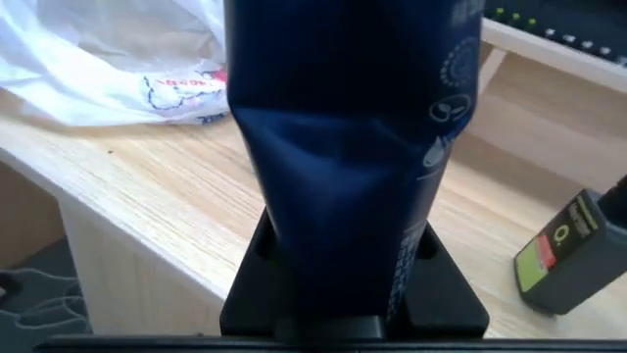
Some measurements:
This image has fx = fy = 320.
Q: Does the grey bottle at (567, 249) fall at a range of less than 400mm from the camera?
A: Yes.
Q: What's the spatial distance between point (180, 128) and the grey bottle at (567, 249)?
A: 394mm.
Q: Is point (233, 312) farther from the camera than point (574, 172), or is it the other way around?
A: Point (574, 172).
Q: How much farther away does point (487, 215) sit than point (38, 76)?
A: 77mm.
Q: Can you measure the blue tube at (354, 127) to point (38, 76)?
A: 396mm.
